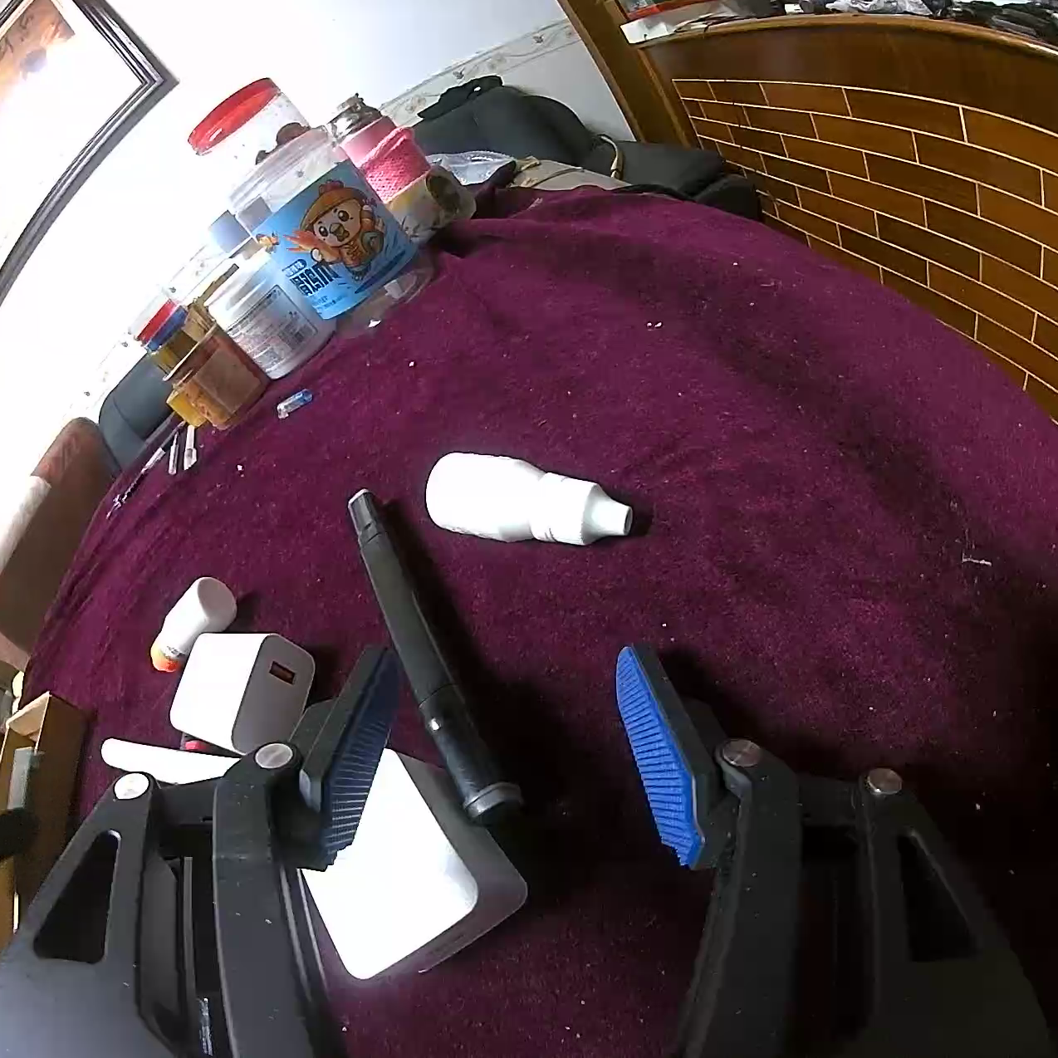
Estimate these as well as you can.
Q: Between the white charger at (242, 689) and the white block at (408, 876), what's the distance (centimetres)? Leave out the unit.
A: 9.4
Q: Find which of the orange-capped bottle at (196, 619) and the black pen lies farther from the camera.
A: orange-capped bottle
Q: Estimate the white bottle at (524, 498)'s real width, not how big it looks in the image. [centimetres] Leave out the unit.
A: 2.3
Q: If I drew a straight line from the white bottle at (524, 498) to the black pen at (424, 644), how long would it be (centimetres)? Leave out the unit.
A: 5.2
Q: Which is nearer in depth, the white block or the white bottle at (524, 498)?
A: white block
